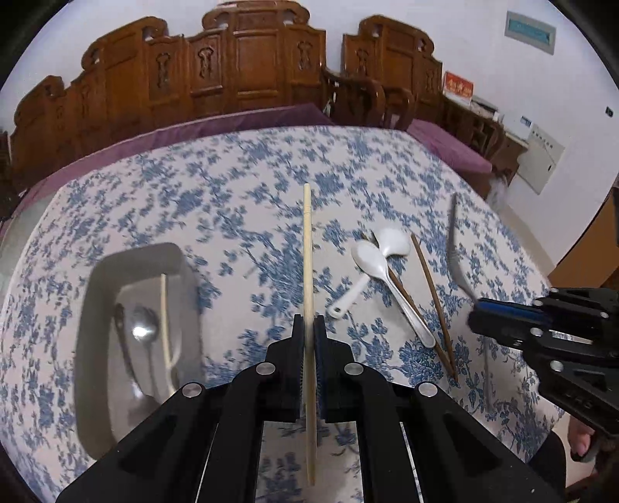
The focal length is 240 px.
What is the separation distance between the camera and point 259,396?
0.068 m

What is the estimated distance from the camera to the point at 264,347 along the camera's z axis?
8.25 inches

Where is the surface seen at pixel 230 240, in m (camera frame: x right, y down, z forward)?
(-0.098, -0.029, 0.285)

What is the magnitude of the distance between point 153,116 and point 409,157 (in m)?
1.146

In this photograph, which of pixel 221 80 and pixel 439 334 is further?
pixel 221 80

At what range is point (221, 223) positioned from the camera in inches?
11.96

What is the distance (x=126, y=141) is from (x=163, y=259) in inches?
42.05

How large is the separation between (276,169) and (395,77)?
3.987 feet

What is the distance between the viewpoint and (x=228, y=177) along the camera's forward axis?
374mm

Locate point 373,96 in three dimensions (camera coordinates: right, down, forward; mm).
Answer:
(204, -524, 597)

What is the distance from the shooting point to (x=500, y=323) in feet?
0.342

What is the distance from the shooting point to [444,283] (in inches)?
10.75

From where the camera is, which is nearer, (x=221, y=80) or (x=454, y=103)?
(x=221, y=80)

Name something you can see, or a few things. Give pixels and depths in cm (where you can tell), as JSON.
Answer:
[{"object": "bench", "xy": [271, 119], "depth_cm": 86.0}, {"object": "metal spoon", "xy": [141, 329], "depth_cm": 18.8}, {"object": "grey metal tray", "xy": [93, 310]}]

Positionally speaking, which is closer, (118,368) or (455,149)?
(118,368)

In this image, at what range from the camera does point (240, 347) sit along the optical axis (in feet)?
0.678

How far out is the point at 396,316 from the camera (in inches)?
9.42

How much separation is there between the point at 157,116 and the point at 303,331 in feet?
4.136
